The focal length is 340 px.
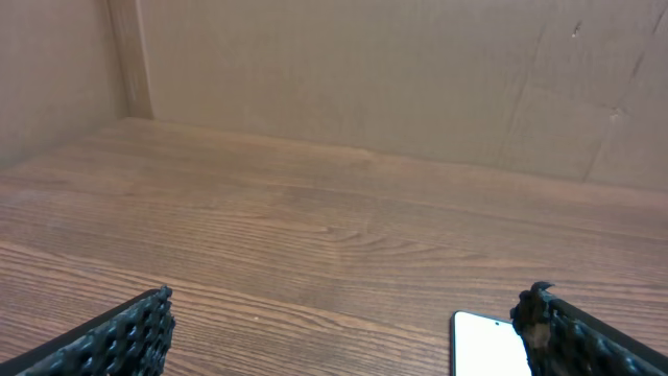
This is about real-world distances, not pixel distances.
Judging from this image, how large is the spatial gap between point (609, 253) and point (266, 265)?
404 mm

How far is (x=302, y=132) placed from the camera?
2.069 feet

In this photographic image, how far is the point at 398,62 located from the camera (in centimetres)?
54.7

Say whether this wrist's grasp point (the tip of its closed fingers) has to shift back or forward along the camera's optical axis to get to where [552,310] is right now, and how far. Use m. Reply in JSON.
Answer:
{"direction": "back", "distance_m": 0.020}

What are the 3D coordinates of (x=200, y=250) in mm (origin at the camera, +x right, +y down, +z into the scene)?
(-143, 66, 361)

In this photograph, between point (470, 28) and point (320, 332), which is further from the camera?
point (470, 28)

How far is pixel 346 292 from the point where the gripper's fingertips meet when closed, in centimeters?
23.7

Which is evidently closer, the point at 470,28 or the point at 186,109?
the point at 470,28

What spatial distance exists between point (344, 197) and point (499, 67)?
318mm

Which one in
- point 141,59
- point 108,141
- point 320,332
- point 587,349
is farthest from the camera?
point 141,59

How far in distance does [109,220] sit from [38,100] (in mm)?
293

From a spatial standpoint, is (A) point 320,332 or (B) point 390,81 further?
(B) point 390,81

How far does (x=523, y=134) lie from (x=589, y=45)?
0.149 m

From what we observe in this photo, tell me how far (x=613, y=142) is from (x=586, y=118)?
6.3cm

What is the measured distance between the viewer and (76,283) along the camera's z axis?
0.310m

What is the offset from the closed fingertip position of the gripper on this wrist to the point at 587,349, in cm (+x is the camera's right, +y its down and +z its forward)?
(4.8, -0.3, -3.2)

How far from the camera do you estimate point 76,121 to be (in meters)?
0.588

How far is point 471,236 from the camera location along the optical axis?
1.358ft

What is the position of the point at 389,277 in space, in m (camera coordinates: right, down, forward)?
(0.056, 0.090, 0.344)

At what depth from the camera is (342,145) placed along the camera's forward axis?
24.71 inches

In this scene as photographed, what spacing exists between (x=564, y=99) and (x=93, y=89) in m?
0.805

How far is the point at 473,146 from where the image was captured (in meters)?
0.585

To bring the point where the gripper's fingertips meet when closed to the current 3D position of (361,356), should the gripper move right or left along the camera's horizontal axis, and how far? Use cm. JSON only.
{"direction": "right", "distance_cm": 2.2}

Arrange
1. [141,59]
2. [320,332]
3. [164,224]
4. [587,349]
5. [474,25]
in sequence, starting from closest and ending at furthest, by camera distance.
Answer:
[587,349] < [320,332] < [164,224] < [474,25] < [141,59]

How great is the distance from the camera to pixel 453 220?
17.36 inches

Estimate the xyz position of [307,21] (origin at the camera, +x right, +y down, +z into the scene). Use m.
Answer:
(-0.044, -0.270, 0.545)

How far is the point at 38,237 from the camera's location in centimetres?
36.0
